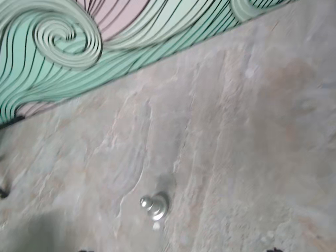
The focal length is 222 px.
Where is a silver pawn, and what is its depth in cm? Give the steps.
Position in the image: (155, 206)
Opposite edges: (153, 194), (160, 219)
Apparent size = √((160 - 153)² + (219 - 194)²) = 26 px
Actual size ≈ 2.8 cm
Distance = focal length × actual size / apparent size = 222 × 2.8 / 26 = 23.9 cm
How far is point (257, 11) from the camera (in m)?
0.364
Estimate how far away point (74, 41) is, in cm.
38.3
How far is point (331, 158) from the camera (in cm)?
22.4
